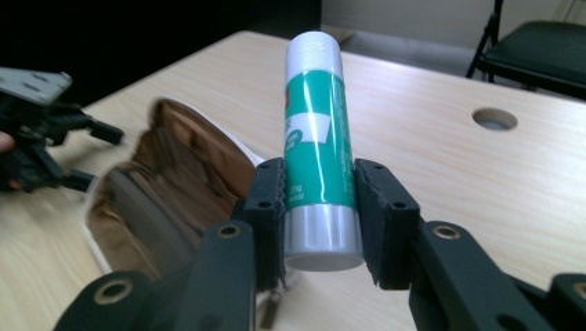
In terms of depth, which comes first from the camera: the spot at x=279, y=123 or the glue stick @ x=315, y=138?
glue stick @ x=315, y=138
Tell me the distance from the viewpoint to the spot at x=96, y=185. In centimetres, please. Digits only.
30.7
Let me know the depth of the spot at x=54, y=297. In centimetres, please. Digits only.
26.4
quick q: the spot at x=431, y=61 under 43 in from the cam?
Nope
